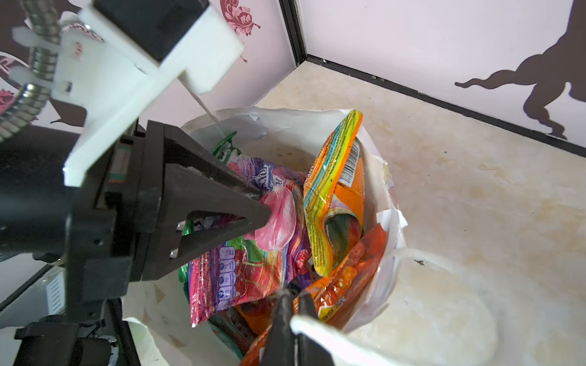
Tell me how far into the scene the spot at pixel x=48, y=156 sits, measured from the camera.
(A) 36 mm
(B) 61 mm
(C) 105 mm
C
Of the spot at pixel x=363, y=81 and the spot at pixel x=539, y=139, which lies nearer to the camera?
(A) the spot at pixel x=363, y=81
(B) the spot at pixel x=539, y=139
B
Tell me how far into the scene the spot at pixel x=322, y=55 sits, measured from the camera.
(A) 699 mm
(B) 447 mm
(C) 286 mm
A
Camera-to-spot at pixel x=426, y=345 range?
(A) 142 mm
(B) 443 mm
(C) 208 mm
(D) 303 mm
D
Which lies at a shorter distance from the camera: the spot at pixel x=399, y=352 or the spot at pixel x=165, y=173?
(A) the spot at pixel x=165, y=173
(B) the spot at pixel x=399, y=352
A
